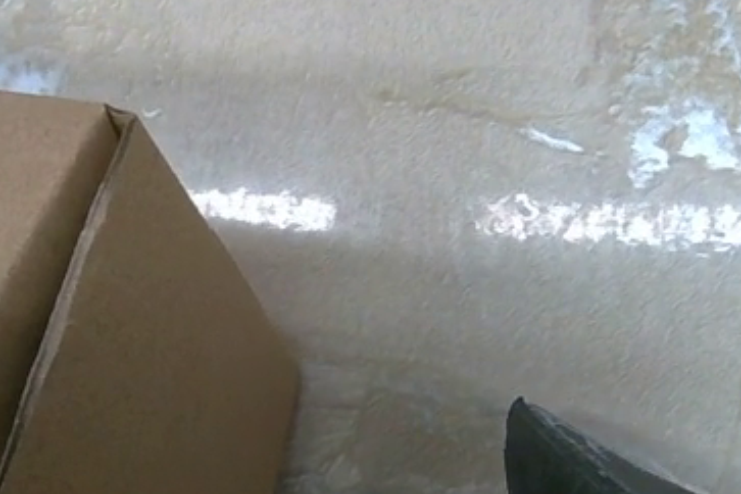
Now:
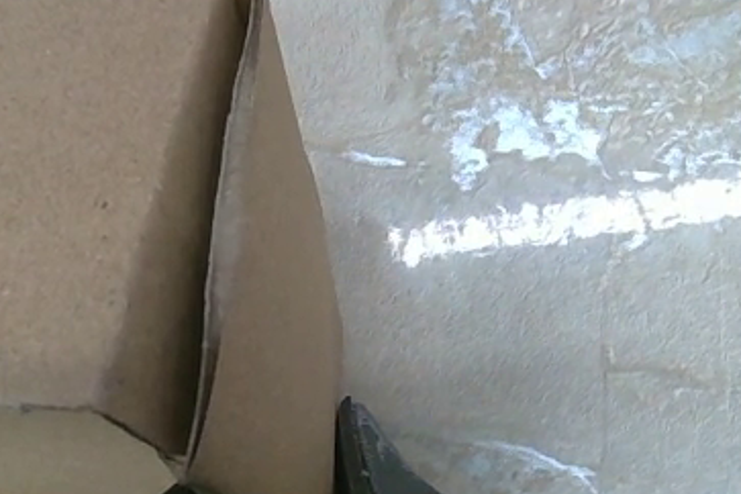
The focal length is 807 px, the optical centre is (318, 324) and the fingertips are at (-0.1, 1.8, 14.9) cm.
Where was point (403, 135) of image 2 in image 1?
[586, 121]
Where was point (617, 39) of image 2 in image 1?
out of view
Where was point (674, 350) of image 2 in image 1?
out of view
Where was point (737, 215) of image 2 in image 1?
out of view
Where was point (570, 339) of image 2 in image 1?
[714, 358]
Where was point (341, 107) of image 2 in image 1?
[530, 82]
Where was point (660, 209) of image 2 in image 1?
out of view
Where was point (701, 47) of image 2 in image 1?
out of view
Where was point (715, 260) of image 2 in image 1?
out of view
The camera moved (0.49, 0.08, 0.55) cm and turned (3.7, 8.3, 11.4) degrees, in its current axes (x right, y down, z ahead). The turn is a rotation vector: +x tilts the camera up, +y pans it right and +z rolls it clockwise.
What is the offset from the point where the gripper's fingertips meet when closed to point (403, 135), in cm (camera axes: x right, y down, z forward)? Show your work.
In image 1: (586, 121)
Lens distortion: small, but the point shifts too little to triangulate reliably
Estimated depth ≈ 16.5 cm
Right of the camera = (x − centre x) × depth / focal length = (403 − 318) × 16.5 / 807 = 1.7 cm
Down from the camera = (y − centre y) × depth / focal length = (135 − 324) × 16.5 / 807 = -3.9 cm
From the fingertips = (right, down, depth) − fingertips = (1.7, -3.9, 16.5) − (-0.1, 1.8, 14.9) = (1.8, -5.7, 1.6) cm
Between the fingers? no
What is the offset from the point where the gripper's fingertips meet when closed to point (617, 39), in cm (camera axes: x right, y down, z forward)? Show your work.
In image 1: out of view, so can't triangulate
Estimated depth ≈ 15.8 cm
Right of the camera = (x − centre x) × depth / focal length = (617 − 318) × 15.8 / 807 = 5.9 cm
Down from the camera = (y − centre y) × depth / focal length = (39 − 324) × 15.8 / 807 = -5.6 cm
From the fingertips = (right, down, depth) − fingertips = (5.9, -5.6, 15.8) − (-0.1, 1.8, 14.9) = (6.0, -7.4, 0.9) cm
Between the fingers? no
